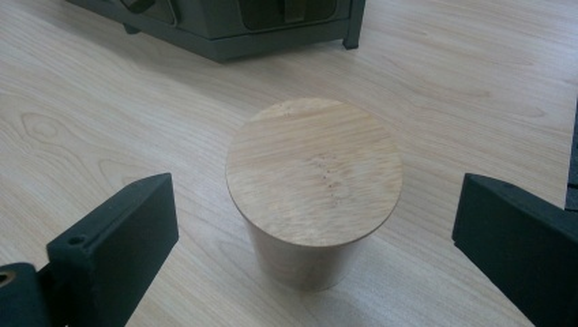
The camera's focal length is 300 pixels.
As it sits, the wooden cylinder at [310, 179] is 86mm tall.
